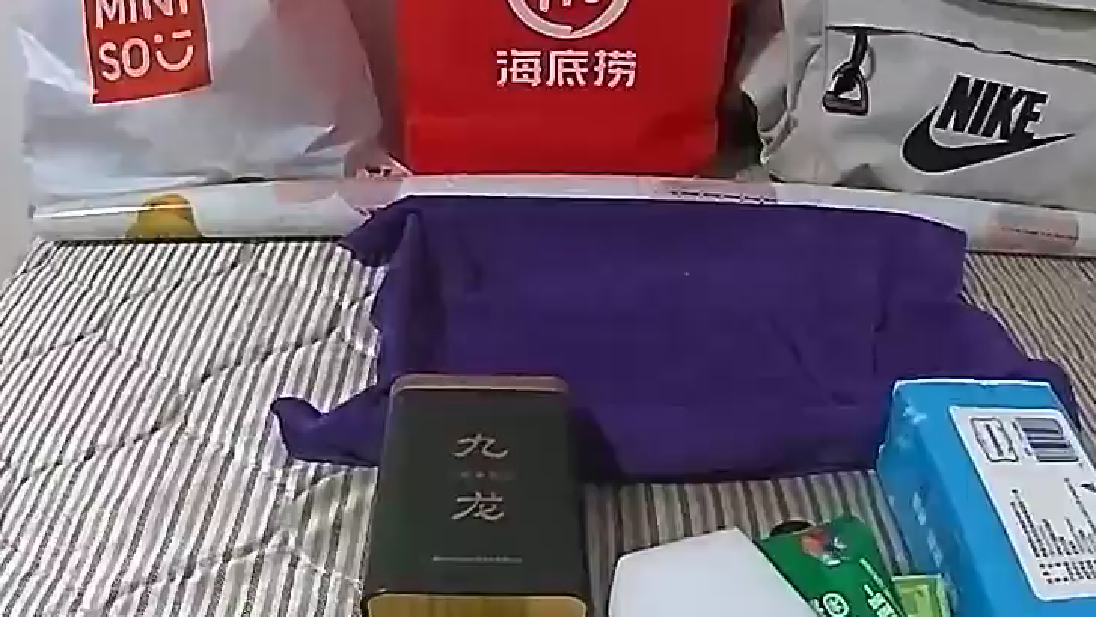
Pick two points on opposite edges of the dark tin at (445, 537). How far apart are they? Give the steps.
Physical span ≈ 7.8 cm
Opposite edges: (368, 537), (587, 537)
Apparent span = 587 − 368 = 219 px
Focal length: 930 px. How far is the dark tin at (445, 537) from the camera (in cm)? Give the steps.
Depth = focal length × physical span ÷ apparent span = 930 × 7.8 ÷ 219 = 33.1 cm
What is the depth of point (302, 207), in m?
0.577
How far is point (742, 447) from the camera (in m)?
0.427
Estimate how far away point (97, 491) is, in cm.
41.0
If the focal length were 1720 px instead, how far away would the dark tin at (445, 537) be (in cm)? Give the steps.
Depth = focal length × physical span ÷ apparent span = 1720 × 7.8 ÷ 219 = 61.3 cm
